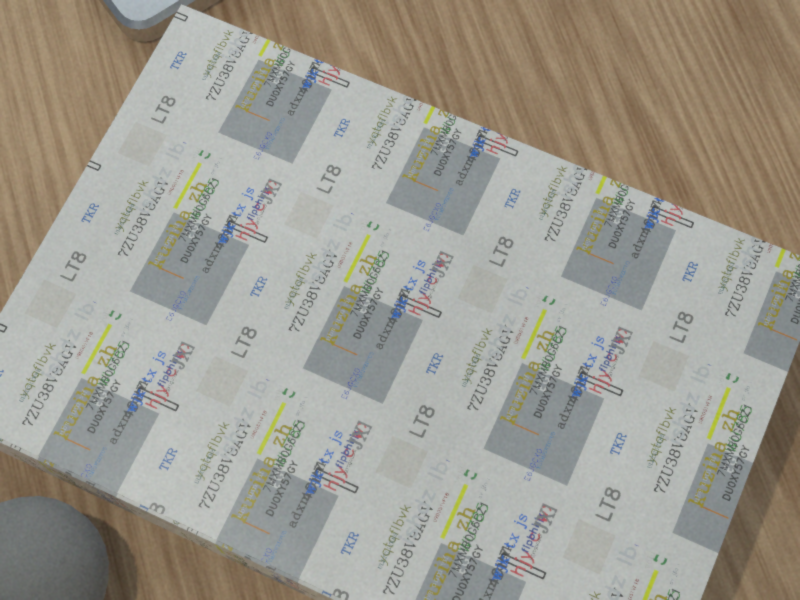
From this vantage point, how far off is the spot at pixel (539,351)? 38.8 centimeters
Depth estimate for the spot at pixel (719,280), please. 39.4 centimeters
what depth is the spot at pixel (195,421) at 38.3 centimeters
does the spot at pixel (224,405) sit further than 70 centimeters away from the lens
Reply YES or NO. NO
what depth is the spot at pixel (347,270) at 39.7 centimeters
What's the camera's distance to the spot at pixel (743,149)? 44.0 centimeters
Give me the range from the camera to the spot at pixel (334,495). 37.5 centimeters
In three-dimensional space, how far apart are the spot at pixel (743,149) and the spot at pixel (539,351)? 10.9 centimeters
